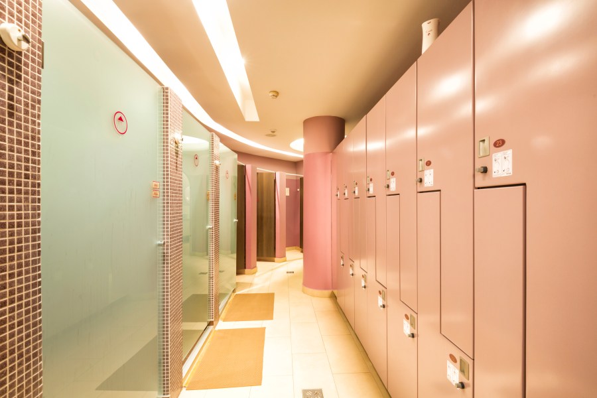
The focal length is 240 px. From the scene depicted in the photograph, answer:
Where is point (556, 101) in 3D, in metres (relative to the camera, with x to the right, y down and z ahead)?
(0.76, -0.29, 0.69)

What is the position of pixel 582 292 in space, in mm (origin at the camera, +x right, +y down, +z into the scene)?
(765, 251, 636)

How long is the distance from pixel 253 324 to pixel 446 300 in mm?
2547

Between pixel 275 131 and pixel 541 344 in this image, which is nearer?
pixel 541 344

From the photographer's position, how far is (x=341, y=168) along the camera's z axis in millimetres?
3254

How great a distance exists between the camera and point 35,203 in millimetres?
851

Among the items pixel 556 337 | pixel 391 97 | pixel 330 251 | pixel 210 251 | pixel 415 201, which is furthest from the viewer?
pixel 330 251

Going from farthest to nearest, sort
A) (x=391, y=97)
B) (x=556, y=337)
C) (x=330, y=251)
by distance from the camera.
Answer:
(x=330, y=251), (x=391, y=97), (x=556, y=337)

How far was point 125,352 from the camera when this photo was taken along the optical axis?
139 centimetres

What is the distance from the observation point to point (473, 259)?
1.01 m

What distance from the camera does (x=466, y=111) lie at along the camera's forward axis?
103cm

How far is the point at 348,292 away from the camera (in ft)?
9.45

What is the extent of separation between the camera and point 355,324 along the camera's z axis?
8.47ft

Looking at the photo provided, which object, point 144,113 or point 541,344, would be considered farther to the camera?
point 144,113

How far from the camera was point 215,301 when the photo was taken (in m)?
2.97

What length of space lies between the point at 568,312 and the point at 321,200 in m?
3.20

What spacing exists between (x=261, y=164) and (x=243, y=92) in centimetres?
406

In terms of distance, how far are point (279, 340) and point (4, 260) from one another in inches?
97.8

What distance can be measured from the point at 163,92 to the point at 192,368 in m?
2.40

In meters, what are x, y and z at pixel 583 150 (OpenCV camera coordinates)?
(0.77, -0.13, 0.63)

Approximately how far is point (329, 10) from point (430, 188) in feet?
4.72

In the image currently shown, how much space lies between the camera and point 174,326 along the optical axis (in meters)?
1.82
